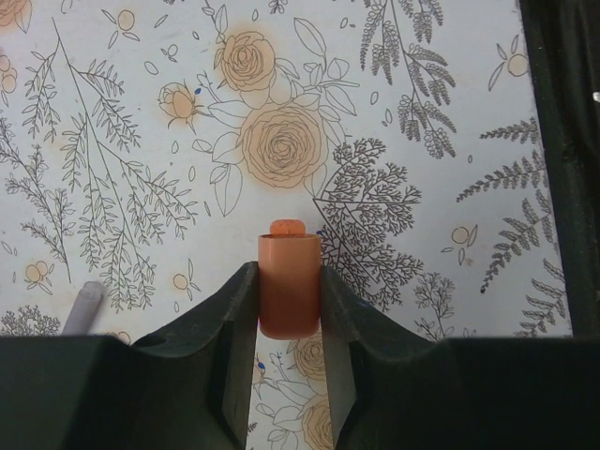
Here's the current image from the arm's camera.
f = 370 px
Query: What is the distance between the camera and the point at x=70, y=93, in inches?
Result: 7in
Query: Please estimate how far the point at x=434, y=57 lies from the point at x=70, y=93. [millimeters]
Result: 178mm
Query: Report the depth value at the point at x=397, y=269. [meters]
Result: 0.17m
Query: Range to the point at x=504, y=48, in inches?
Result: 6in
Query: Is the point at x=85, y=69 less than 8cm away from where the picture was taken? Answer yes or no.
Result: no
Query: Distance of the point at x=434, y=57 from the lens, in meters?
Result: 0.15m
